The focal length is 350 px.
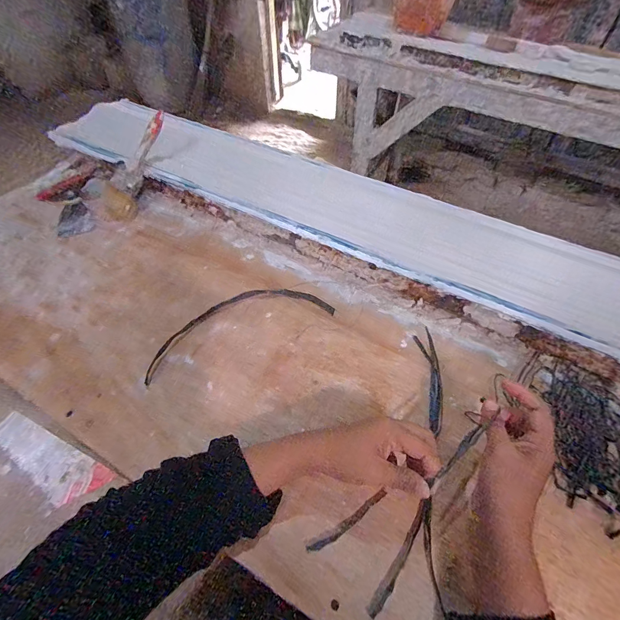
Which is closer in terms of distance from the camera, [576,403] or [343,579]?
[343,579]

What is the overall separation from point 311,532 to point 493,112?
1.342 metres

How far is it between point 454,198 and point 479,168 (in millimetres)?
220

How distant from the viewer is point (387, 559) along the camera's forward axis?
0.339 metres

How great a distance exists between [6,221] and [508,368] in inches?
33.73

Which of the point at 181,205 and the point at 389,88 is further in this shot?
the point at 389,88

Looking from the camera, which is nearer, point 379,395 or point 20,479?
point 379,395

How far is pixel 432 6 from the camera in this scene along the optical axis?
3.523ft

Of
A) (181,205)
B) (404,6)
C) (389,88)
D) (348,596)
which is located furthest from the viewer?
(389,88)

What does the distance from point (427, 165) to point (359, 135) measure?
1091 mm

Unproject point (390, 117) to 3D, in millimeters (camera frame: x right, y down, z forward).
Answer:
(302, -721, 1320)

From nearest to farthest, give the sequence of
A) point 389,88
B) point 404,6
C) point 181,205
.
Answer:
point 181,205, point 404,6, point 389,88

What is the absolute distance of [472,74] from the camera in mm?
1135

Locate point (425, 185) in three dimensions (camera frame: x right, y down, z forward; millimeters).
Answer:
(781, -841, 2380)

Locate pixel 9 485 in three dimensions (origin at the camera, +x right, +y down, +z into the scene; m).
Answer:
(-0.930, 0.544, 1.089)

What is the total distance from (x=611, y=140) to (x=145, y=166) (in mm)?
1295

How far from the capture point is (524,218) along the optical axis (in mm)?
2203

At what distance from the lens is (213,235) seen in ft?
2.047

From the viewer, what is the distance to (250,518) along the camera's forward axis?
0.351 m

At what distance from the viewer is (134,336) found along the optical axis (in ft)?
1.608

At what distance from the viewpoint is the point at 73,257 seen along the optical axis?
23.07 inches

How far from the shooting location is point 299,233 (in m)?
0.555

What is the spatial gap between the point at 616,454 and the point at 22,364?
0.741 m
